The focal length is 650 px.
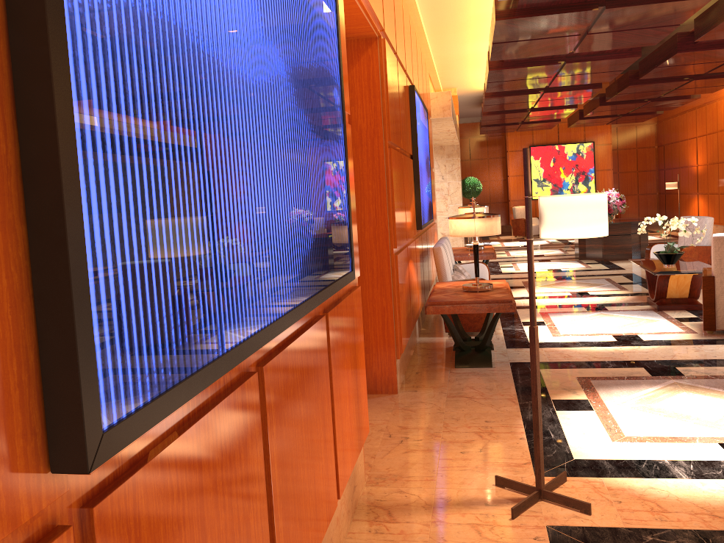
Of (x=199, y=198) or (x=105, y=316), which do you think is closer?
(x=105, y=316)

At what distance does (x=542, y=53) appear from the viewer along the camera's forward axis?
8.64m

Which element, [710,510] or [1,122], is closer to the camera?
[1,122]

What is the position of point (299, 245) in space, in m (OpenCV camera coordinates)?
(-0.19, -0.08, 1.96)

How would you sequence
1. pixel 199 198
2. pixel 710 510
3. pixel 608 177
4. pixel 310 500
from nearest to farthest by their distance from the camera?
pixel 199 198
pixel 310 500
pixel 710 510
pixel 608 177

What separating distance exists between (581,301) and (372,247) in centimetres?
453

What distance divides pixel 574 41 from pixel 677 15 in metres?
1.27

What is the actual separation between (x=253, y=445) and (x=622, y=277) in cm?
973

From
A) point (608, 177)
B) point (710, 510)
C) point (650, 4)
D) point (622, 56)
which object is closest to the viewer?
point (710, 510)

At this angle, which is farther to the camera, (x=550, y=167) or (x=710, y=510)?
(x=550, y=167)

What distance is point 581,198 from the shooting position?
283 cm

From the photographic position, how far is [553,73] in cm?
1020

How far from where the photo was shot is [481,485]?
3.33 metres

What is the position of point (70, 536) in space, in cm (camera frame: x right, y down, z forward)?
(-40, 37, 92)

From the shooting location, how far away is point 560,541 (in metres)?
2.76

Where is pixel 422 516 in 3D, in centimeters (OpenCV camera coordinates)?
(28, 113, 305)

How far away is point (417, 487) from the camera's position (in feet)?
11.0

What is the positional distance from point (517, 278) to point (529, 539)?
8.48 m

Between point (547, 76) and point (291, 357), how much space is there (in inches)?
382

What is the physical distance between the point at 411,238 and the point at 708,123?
14.6m

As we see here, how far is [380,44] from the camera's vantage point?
468cm

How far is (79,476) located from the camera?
3.20 ft

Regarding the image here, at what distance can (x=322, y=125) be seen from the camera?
91.6 inches
